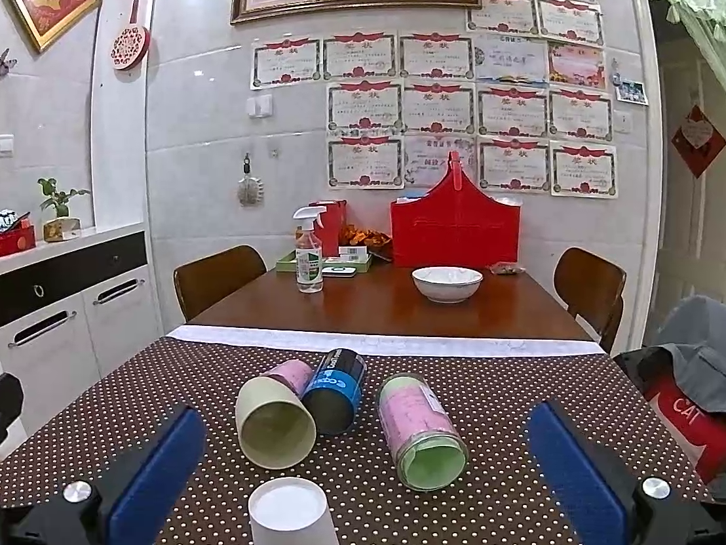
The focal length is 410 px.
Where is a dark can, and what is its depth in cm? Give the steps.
Position in the image: (333, 394)
Endpoints: (310, 382), (360, 401)
Size in pixels = √((360 − 310)² + (401 − 382)²) = 53 px
True size ≈ 6.1 cm
Depth = focal length × true size ÷ size in pixels = 410 × 6.1 ÷ 53 = 47.2 cm
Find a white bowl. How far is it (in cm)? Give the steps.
Position in the image: (442, 284)
Endpoints: (416, 285), (479, 285)
Size in pixels = 479 − 416 = 63 px
True size ≈ 14.8 cm
Depth = focal length × true size ÷ size in pixels = 410 × 14.8 ÷ 63 = 96.3 cm
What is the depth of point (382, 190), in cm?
144.0
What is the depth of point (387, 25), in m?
1.260
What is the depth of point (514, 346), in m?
0.671
